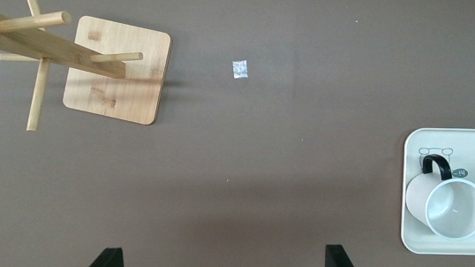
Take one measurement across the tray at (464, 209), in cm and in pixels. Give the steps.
Real span ~ 21.7 cm
Endpoints: (464, 254), (466, 129)
Span in pixels = sqrt((466 - 464)**2 + (254 - 129)**2) = 125 px
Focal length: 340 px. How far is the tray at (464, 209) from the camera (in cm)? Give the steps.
Depth = focal length * real span / span in pixels = 340 * 21.7 / 125 = 59.0 cm
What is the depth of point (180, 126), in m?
0.591
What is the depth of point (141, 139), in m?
0.592
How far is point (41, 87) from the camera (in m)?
0.357
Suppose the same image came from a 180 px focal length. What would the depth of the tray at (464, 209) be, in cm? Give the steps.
Depth = focal length * real span / span in pixels = 180 * 21.7 / 125 = 31.2 cm
